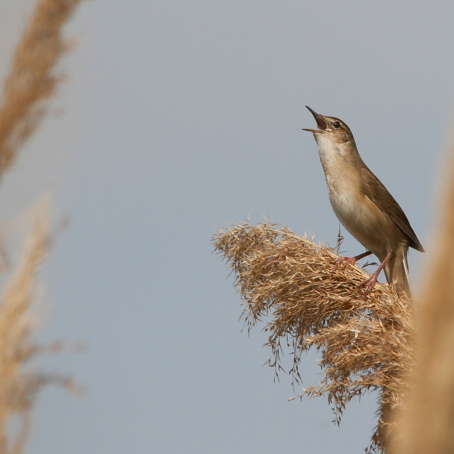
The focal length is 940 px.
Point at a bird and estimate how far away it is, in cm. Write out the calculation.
Location: (364, 205)
Edge pixels: (309, 107), (410, 294)
Apparent span = √((410 − 309)² + (294 − 107)²) = 213 px
Real span ≈ 12.5 cm
Distance from the camera = focal length × real span ÷ apparent span = 940 × 12.5 ÷ 213 = 55.2 cm
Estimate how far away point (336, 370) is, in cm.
37.4
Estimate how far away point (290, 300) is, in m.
0.399
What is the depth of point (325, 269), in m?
0.404
